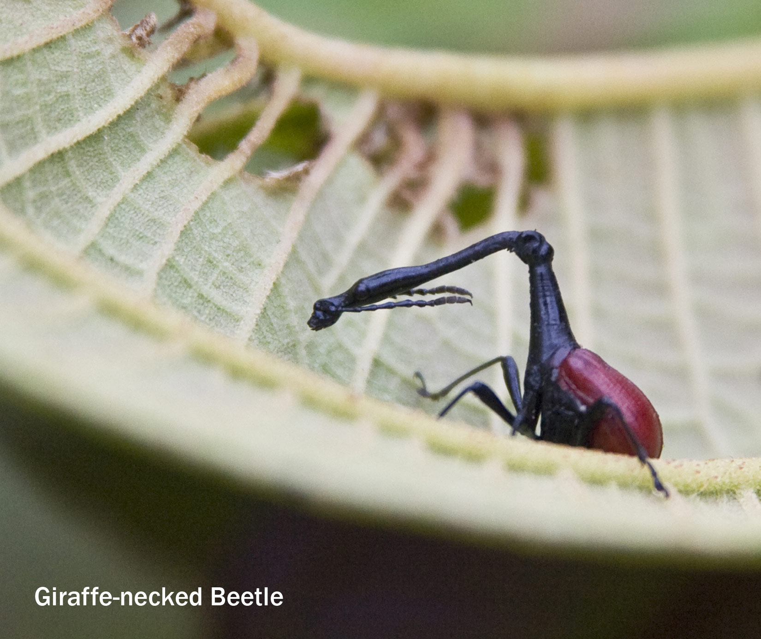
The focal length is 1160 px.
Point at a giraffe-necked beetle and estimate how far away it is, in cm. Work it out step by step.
Position in the image: (548, 365)
Opposite edges: (387, 270), (661, 444)
Size in the image = sqrt((661 - 387)^2 + (444 - 270)^2) = 325 px
Actual size: about 1.5 cm
Distance from the camera = focal length * actual size / size in the image = 1160 * 1.5 / 325 = 5.4 cm
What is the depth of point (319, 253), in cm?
5.4
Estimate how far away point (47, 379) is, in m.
0.033
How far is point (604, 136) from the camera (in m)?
0.069
